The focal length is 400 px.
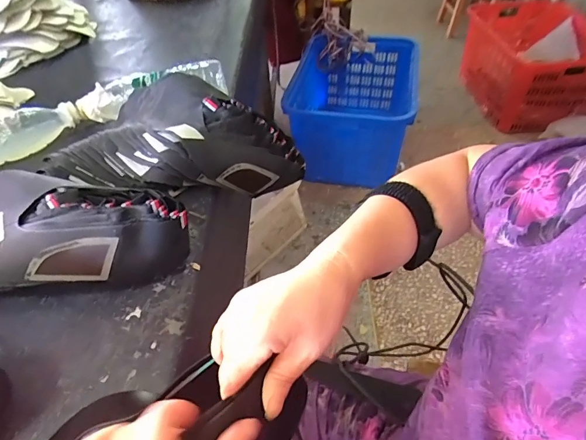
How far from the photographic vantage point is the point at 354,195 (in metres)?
1.501

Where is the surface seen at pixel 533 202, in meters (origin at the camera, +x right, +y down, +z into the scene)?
(0.156, -0.011, 0.261)

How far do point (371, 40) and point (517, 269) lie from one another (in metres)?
1.618

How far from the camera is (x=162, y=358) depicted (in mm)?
352

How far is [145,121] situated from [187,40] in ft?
1.393

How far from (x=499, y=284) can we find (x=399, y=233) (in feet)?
0.238

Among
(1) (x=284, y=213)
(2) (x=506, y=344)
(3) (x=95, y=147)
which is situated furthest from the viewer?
(1) (x=284, y=213)

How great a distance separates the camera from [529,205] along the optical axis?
0.263 metres

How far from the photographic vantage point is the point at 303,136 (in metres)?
1.408

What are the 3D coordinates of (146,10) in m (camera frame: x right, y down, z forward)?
(-0.373, -0.534, 1.026)

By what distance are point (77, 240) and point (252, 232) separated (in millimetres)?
695

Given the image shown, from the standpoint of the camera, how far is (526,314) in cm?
24.2

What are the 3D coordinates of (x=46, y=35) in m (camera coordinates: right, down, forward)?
(-0.496, -0.370, 0.810)

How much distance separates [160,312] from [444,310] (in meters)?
1.013

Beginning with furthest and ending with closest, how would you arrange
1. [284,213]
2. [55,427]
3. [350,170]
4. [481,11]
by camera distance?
[481,11]
[350,170]
[284,213]
[55,427]

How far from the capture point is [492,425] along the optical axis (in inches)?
8.72

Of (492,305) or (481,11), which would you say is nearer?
(492,305)

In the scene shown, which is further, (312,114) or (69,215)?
(312,114)

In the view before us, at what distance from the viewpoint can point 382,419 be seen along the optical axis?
1.416ft

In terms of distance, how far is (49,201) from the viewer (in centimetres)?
40.9

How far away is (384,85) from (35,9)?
1398 mm

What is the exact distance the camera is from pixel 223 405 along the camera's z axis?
0.243 metres
